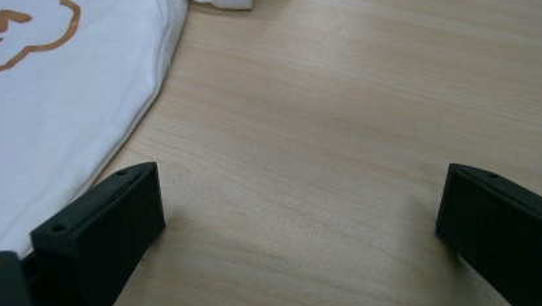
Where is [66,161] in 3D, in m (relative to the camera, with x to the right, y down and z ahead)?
(-0.080, 0.003, 0.111)

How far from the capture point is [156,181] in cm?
8.1

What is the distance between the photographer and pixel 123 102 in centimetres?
12.5

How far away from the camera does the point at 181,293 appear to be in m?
0.089

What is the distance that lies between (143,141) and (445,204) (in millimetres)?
110

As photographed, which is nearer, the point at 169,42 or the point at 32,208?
the point at 32,208

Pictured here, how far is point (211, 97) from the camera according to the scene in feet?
0.422

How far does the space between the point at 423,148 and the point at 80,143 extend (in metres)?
0.140

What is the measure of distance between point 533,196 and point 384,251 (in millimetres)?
45

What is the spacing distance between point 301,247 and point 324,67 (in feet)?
0.284

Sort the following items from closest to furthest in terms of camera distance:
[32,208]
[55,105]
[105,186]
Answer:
[105,186], [32,208], [55,105]

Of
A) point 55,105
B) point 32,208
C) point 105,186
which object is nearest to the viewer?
point 105,186

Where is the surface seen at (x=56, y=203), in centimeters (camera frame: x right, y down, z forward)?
(-7.7, 1.8, 10.2)

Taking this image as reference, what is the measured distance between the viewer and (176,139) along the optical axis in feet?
0.385

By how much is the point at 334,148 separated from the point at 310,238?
3.8 cm

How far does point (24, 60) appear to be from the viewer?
0.454ft

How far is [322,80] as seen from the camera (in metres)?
0.134

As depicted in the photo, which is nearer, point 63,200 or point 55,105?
point 63,200

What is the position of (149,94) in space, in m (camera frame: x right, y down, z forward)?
(-0.054, -0.026, 0.128)

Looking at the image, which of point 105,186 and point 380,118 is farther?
point 380,118

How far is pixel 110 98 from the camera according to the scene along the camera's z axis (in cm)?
12.6

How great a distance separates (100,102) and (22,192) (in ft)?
0.149

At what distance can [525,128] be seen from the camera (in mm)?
122
